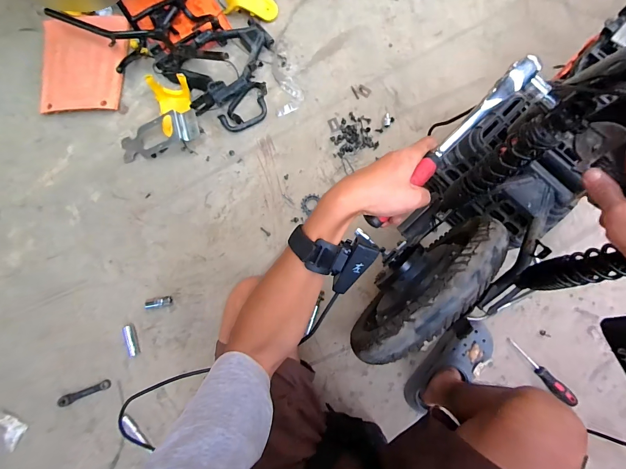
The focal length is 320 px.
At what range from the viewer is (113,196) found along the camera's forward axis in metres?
0.883

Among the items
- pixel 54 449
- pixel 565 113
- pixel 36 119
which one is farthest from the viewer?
pixel 36 119

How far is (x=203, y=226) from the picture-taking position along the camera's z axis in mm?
876

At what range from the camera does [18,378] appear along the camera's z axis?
29.85 inches

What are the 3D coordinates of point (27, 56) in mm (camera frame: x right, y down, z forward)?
(-880, -550, 972)

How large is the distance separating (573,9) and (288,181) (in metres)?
1.059

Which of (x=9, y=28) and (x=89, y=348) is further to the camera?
(x=9, y=28)

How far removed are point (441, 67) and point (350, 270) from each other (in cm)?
90.3

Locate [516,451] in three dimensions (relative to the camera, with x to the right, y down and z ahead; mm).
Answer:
(243, 259, 377)

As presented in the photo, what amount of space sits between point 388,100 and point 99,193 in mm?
877

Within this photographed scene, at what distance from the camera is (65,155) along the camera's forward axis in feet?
2.886

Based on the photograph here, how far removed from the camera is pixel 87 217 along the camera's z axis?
2.826ft

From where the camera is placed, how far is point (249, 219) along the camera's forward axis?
88.7 centimetres

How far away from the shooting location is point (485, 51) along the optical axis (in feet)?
3.214

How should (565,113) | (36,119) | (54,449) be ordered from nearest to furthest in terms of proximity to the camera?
1. (565,113)
2. (54,449)
3. (36,119)

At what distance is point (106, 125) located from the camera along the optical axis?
933 mm

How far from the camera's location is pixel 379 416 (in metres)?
0.774

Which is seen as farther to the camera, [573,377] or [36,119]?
[36,119]

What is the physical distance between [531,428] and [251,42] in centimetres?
110.9

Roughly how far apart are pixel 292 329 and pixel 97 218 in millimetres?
773

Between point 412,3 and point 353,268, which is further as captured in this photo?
point 412,3

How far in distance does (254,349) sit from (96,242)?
727 millimetres

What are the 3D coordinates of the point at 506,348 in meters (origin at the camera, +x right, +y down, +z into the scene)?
(0.496, 0.292, 0.810)
